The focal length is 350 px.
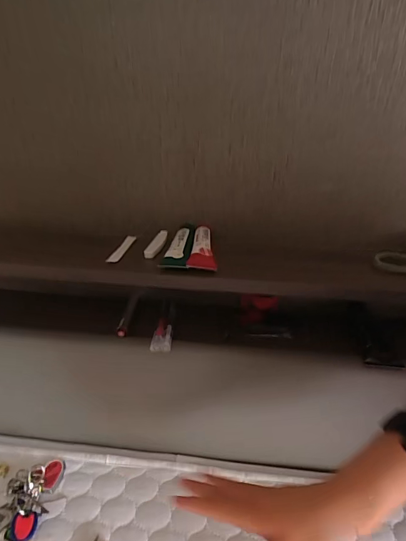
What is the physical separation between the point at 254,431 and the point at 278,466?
0.237ft

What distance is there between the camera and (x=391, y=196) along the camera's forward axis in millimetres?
456

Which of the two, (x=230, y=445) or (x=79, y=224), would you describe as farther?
(x=79, y=224)

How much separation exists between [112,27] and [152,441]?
0.542 m

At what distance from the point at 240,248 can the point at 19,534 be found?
420 mm

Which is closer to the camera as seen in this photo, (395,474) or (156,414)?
(395,474)

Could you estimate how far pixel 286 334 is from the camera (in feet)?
1.473

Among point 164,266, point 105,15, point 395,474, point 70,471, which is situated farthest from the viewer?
point 105,15

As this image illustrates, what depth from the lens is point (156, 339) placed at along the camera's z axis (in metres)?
0.418

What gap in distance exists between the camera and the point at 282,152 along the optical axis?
1.522ft

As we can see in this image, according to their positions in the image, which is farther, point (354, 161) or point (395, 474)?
point (354, 161)

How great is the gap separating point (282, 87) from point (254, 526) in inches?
17.81

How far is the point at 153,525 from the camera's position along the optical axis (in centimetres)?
37.9

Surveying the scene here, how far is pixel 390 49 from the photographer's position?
409mm

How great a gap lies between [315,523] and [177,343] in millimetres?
246

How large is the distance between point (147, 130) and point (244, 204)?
152 millimetres

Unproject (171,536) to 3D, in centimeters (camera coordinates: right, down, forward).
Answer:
(-3.6, 31.3, 36.7)

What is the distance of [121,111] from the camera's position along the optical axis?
46.5cm

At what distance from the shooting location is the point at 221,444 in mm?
453

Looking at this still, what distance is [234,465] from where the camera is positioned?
45.1 centimetres

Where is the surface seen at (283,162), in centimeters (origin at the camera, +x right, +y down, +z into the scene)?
(10.2, -12.8, 46.7)

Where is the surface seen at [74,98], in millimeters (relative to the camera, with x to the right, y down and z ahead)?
(-151, -195, 461)

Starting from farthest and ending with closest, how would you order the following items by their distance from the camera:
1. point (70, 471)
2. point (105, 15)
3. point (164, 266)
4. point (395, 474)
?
point (105, 15)
point (70, 471)
point (164, 266)
point (395, 474)
